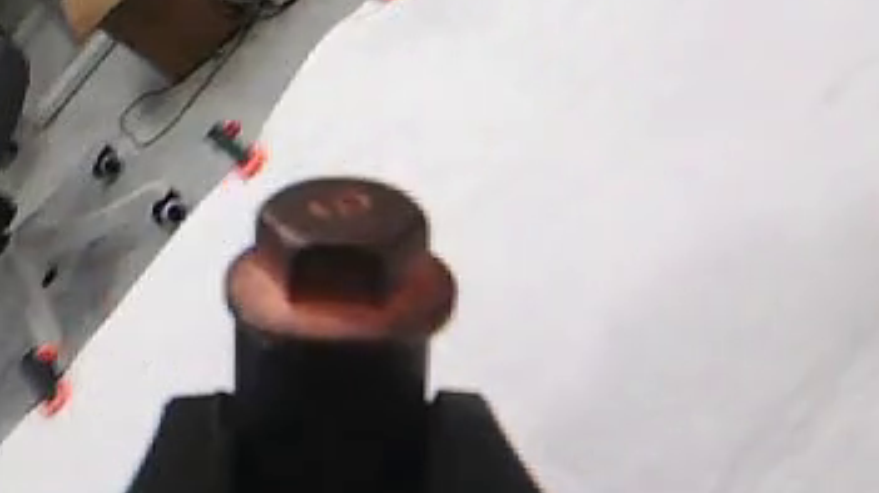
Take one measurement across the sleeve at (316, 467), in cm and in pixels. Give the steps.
True size: about 1.6 cm
Opposite edges: (228, 464), (423, 471)
Size in the image = sqrt((423 - 228)^2 + (471 - 464)^2) = 195 px
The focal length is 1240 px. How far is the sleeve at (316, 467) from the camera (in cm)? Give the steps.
Depth = focal length * true size / size in the image = 1240 * 1.6 / 195 = 10.2 cm
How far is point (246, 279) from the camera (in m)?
0.11
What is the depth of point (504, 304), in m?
0.48
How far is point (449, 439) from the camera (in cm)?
10.4
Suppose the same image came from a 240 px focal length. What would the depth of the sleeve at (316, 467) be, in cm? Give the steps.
Depth = focal length * true size / size in the image = 240 * 1.6 / 195 = 2.0 cm
